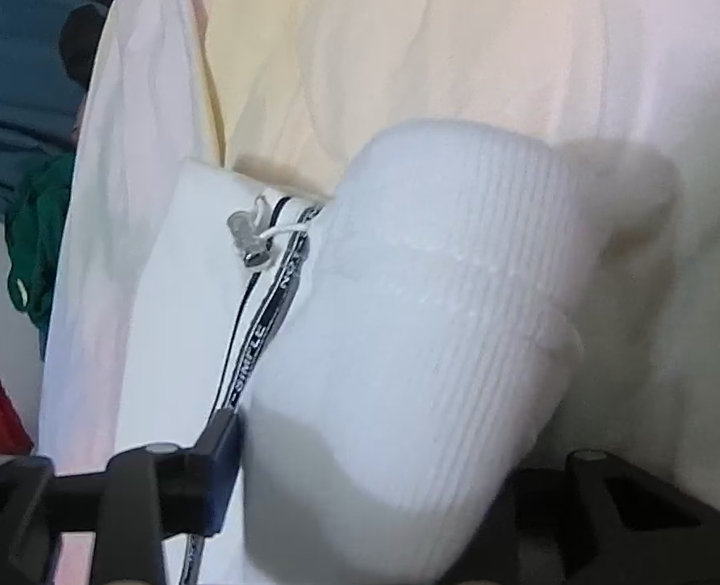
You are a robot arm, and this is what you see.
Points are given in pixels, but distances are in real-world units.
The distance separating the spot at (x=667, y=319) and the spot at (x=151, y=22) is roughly 17.4 inches.
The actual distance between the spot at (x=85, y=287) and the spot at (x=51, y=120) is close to 46.5 inches.
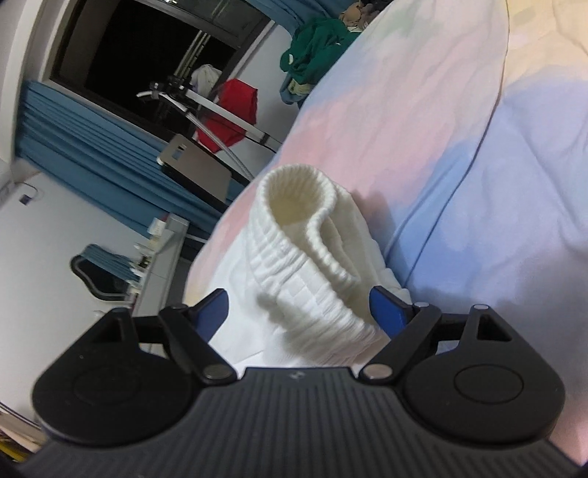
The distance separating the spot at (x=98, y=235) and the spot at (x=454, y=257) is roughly 88.4 inches.
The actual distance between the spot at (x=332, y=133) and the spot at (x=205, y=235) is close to 71.9 inches.
